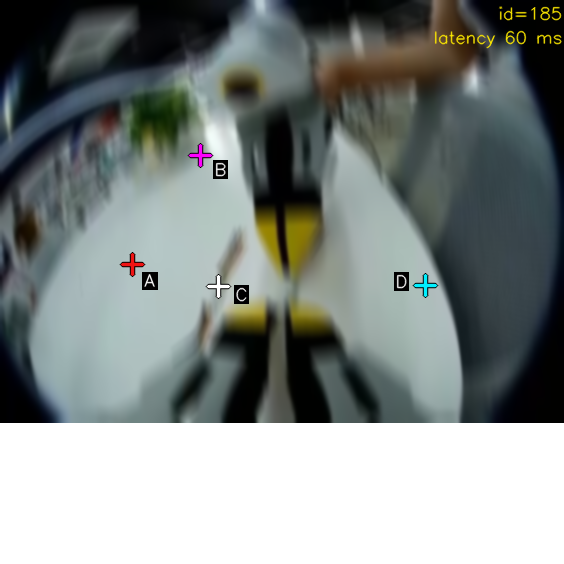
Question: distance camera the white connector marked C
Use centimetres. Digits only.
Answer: 15.9

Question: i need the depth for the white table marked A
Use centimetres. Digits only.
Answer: 22.2

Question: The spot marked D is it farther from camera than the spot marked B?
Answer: no

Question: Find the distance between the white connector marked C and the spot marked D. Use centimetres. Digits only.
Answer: 18.8

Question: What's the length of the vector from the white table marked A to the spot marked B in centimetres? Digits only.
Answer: 45.4

